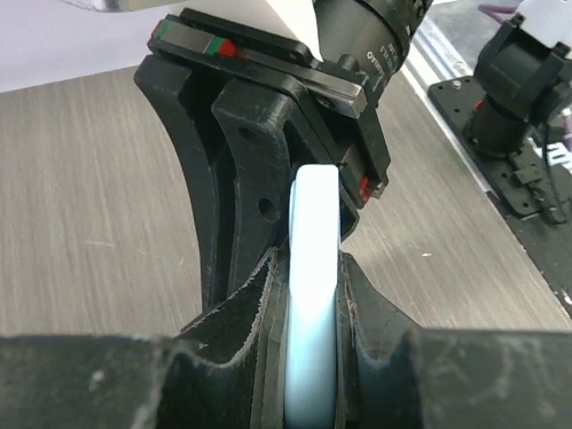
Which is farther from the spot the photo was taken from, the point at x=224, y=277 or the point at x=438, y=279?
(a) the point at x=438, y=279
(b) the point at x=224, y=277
(a) the point at x=438, y=279
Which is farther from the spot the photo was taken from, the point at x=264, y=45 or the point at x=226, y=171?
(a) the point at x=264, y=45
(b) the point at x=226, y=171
(b) the point at x=226, y=171
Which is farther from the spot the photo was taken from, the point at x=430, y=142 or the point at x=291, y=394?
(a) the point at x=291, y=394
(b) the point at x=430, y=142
(b) the point at x=430, y=142
